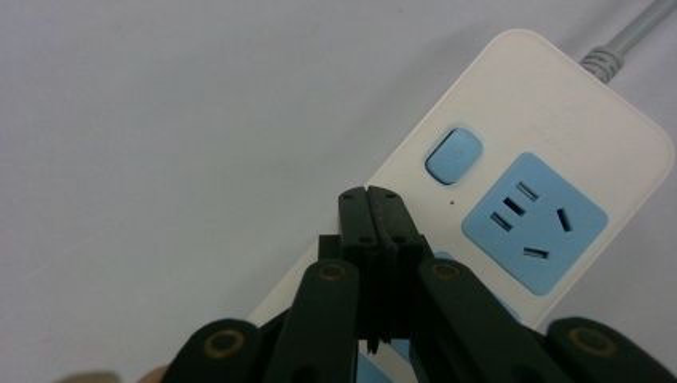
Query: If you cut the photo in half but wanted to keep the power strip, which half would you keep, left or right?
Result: right
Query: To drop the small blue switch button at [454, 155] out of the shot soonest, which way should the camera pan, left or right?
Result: left
